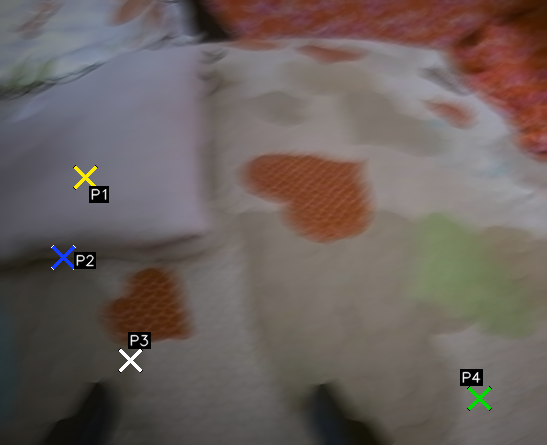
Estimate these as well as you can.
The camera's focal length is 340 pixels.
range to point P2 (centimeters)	16.3
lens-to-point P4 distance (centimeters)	11.9
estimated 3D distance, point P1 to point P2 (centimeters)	4.9
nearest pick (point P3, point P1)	point P3
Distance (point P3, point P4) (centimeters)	16.1
